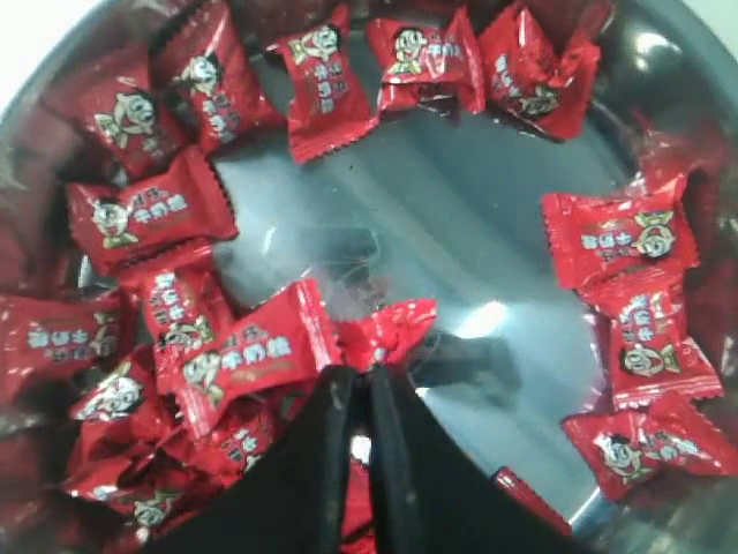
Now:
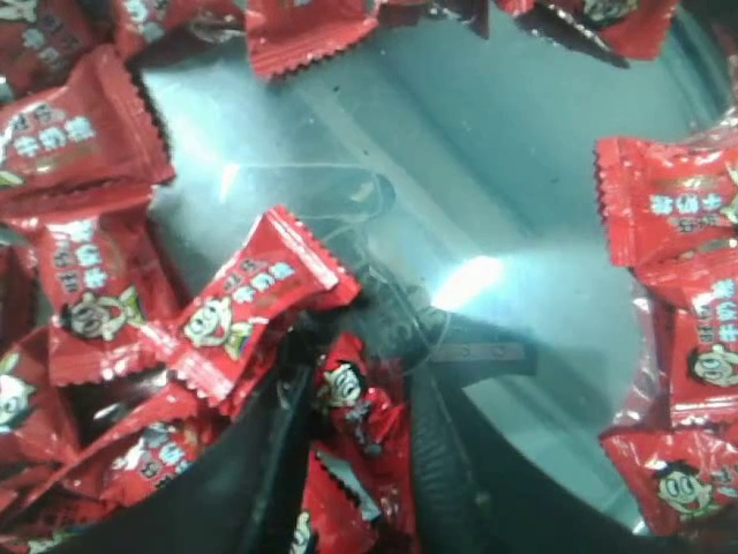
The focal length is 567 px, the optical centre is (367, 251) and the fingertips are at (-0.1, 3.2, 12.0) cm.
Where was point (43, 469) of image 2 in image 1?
[148, 444]
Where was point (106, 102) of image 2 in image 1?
[193, 183]
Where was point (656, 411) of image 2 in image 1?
[604, 401]
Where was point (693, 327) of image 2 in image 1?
[620, 331]
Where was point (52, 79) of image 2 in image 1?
[157, 169]
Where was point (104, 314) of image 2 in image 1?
[187, 338]
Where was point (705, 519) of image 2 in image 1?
[644, 481]
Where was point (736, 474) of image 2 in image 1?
[656, 441]
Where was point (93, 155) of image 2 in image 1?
[185, 220]
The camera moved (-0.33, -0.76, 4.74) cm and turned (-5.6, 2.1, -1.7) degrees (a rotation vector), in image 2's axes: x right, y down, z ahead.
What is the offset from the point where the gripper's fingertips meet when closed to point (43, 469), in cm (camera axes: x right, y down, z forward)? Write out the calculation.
Match in image 1: (148, 444)
Lens distortion: small
Without the rotation = (148, 444) rotated by (5.6, -2.1, 1.7) degrees = (125, 380)
Shift in y = 380 - 469 = -89 px
Pixels from centre = 380 - 251 = 129 px
Depth = (focal length · move down - pixels from centre · move ahead) / shift = (567 · (-0.76) - 129 · 4.74) / (-89) = (-430.92 - 611.46) / (-89) = -1042.38 / (-89) = 11.7 cm
Right of the camera = (x - centre x) · depth / focal length = (43 - 367) · 11.7 / 567 = -6.7 cm
Down from the camera = (y - centre y) · depth / focal length = (469 - 251) · 11.7 / 567 = 4.5 cm
Offset = (right, down, depth) - fingertips = (-6.7, 4.5, 11.7) - (-0.1, 3.2, 12.0) = (-6.6, 1.3, -0.3) cm
Between the fingers? no
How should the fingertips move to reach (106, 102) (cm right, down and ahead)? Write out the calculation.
Match in image 1: (193, 183)
Lens distortion: small
Without the rotation = (193, 183) rotated by (5.6, -2.1, 1.7) degrees = (170, 119)
Shift in x = 170 - 106 = 64 px
Pixels from centre = 170 - 367 = -197 px
Depth = (focal length · move right - pixels from centre · move ahead) / shift = (567 · (-0.33) - (-197) · 4.74) / 64 = (-187.11 - (-933.78)) / 64 = 746.67 / 64 = 11.7 cm
Right of the camera = (x - centre x) · depth / focal length = (106 - 367) · 11.7 / 567 = -5.4 cm
Down from the camera = (y - centre y) · depth / focal length = (102 - 251) · 11.7 / 567 = -3.1 cm
Offset = (right, down, depth) - fingertips = (-5.4, -3.1, 11.7) - (-0.1, 3.2, 12.0) = (-5.3, -6.3, -0.3) cm
Between the fingers? no
